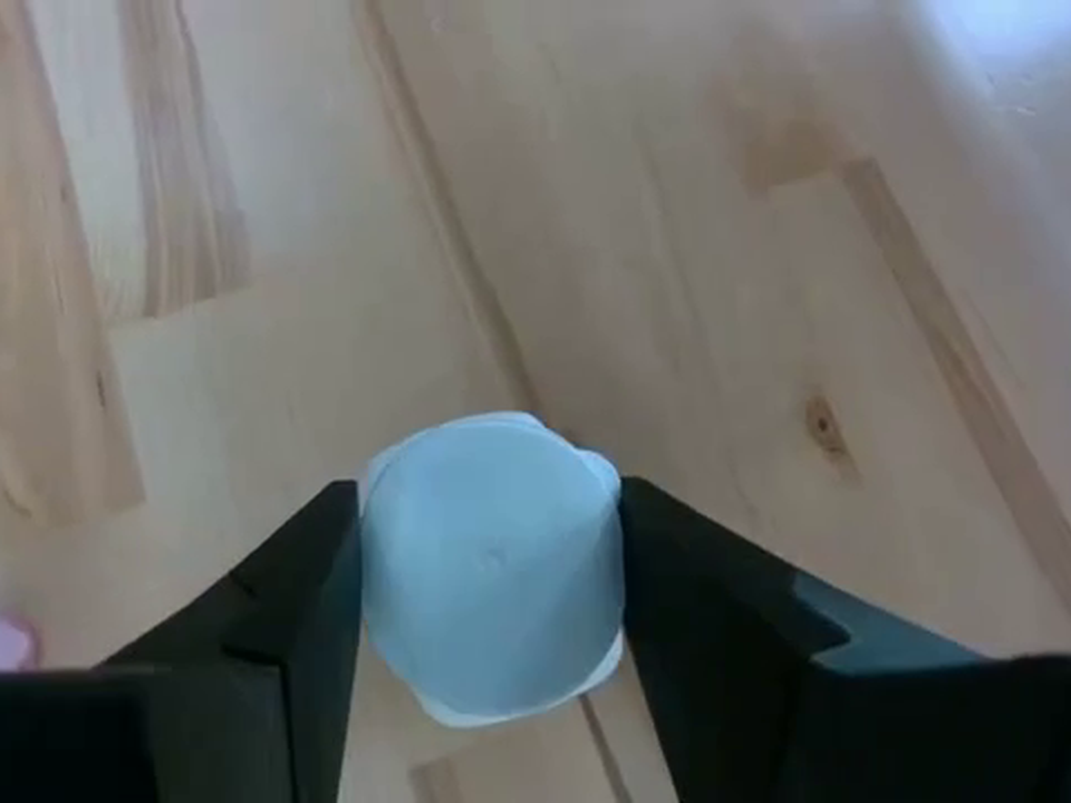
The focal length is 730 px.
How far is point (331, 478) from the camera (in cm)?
18.6
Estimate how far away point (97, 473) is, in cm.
18.6
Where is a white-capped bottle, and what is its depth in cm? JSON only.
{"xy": [491, 592], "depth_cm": 9.5}
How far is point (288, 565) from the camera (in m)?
0.077
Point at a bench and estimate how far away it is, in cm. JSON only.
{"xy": [172, 335], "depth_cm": 19.5}
